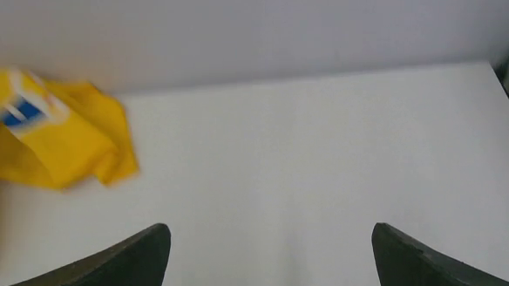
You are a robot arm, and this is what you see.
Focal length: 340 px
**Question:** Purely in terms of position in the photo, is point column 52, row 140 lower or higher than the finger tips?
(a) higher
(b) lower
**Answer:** a

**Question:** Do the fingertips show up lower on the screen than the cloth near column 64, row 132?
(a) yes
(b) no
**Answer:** a

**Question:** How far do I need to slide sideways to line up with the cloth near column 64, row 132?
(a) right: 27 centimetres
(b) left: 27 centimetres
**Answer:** b

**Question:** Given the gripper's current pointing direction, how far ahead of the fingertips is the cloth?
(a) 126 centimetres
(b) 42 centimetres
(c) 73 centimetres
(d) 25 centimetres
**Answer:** d

